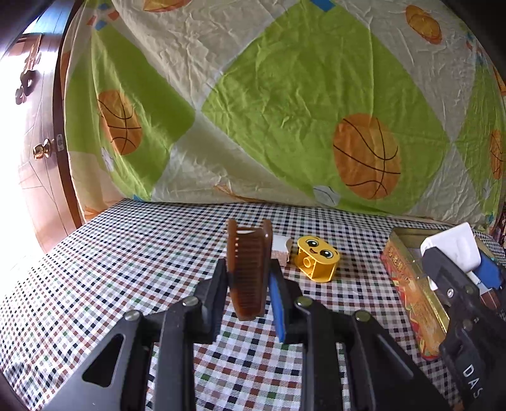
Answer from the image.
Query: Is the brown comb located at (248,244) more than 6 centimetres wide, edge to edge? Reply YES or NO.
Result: NO
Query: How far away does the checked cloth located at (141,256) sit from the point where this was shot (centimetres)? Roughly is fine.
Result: 26
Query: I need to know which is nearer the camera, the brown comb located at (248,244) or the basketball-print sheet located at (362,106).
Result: brown comb
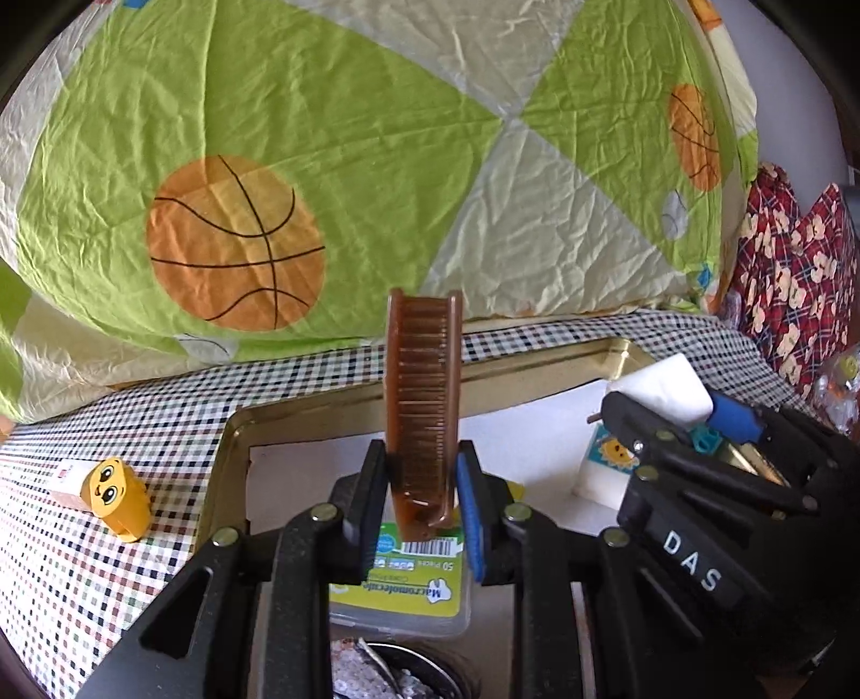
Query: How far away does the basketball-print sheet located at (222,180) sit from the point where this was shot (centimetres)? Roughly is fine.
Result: 19
